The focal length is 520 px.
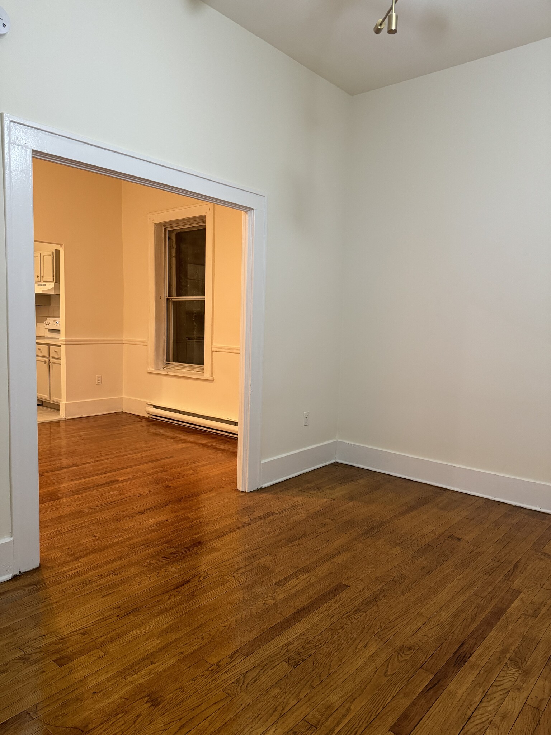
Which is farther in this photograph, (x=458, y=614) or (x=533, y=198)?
(x=533, y=198)

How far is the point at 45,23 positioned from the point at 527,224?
3.12 m

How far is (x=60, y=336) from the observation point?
641 cm

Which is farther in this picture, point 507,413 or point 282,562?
point 507,413

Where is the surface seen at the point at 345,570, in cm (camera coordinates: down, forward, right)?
(105, 266, 36)

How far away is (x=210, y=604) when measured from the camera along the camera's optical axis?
7.57 feet

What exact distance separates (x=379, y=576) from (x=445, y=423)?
1.75 meters

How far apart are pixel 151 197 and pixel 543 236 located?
4405 mm

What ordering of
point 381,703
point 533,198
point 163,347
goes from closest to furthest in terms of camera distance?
point 381,703, point 533,198, point 163,347

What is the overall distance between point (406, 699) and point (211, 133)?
315cm

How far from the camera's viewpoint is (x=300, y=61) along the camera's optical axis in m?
3.88

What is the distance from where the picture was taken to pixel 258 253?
368cm

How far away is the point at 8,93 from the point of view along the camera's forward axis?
2.32 m

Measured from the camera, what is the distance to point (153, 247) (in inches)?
243

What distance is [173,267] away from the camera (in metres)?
6.25

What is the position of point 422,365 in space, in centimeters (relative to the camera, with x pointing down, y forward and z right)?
(-2, 415, 118)

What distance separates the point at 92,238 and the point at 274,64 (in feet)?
11.4

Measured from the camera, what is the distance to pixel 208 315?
18.4 ft

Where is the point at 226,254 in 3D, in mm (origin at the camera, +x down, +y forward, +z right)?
(-1173, 5383, -511)

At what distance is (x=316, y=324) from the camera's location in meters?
4.33

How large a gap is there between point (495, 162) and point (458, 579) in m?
2.84

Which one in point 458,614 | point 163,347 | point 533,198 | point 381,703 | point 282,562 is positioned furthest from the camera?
point 163,347

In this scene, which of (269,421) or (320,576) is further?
(269,421)
